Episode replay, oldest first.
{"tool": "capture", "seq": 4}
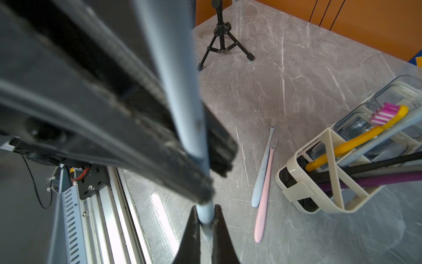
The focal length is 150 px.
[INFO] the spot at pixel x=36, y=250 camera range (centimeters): 32
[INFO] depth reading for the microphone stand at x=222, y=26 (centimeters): 41
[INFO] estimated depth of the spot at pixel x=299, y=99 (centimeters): 36
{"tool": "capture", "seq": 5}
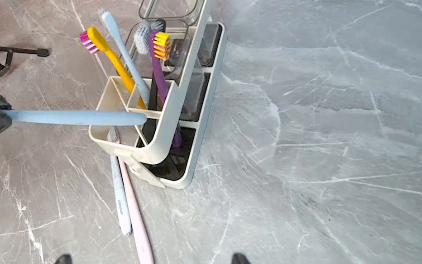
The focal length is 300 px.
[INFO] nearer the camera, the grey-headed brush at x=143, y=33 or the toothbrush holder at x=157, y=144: grey-headed brush
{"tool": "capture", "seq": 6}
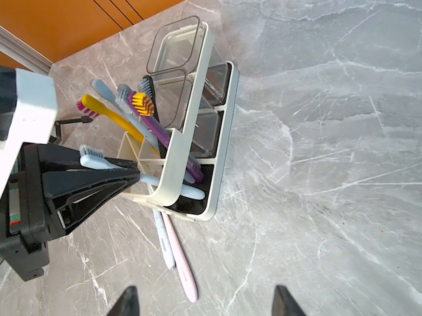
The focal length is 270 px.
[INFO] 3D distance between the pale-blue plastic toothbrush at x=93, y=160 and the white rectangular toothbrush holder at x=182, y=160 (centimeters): 10
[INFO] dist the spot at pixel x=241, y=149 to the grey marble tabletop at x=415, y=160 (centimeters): 19
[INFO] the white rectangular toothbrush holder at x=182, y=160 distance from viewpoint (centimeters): 29
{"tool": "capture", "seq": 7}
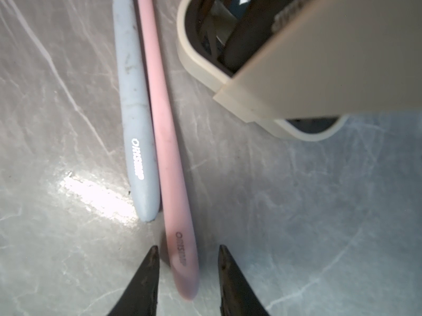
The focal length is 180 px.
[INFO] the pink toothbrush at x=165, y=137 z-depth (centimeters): 9
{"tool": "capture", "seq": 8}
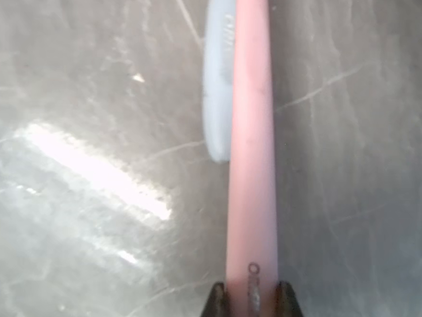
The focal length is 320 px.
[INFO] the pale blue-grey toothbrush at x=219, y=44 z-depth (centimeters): 9
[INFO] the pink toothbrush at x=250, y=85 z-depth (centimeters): 9
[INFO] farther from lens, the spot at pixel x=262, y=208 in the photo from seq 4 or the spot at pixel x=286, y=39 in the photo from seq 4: spot at pixel x=286, y=39 in the photo from seq 4
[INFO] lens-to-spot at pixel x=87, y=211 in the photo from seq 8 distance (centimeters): 11
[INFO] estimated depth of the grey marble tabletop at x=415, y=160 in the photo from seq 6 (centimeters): 27
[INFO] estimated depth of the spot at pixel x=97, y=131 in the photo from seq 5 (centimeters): 30
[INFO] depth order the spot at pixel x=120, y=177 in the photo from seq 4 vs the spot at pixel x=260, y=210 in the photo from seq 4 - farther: spot at pixel x=120, y=177 in the photo from seq 4
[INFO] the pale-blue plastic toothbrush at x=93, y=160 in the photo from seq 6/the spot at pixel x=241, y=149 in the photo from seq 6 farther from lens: spot at pixel x=241, y=149 in the photo from seq 6
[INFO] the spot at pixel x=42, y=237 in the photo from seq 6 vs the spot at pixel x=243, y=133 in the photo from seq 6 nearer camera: spot at pixel x=42, y=237 in the photo from seq 6
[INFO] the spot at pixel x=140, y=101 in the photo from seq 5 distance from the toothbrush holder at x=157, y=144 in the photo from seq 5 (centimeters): 6
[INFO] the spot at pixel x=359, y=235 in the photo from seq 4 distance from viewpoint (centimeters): 24
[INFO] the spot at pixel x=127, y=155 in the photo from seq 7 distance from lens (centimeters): 8
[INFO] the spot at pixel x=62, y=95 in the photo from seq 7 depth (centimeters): 8
